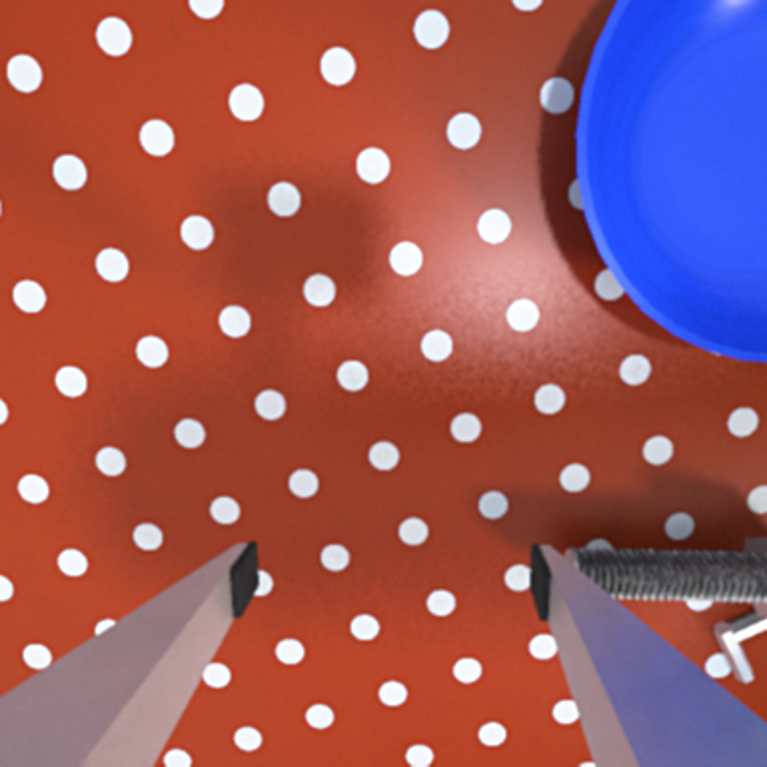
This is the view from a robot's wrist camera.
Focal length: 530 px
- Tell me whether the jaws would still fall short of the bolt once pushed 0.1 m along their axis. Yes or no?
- no
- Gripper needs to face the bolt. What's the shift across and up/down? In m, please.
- right by 0.125 m, down by 0.034 m
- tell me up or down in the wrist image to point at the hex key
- down
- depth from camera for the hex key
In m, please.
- approx. 0.230 m
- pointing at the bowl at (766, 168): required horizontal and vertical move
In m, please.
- right by 0.136 m, up by 0.122 m
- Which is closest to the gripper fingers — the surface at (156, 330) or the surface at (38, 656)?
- the surface at (156, 330)
